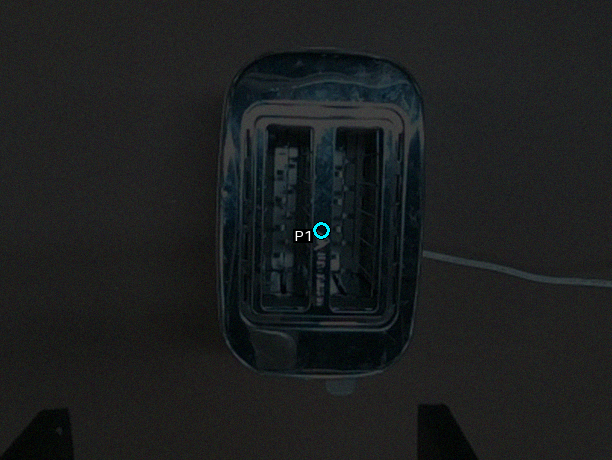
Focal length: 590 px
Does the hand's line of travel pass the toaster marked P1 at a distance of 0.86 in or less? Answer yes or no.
No

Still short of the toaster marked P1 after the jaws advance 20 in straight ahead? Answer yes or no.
No

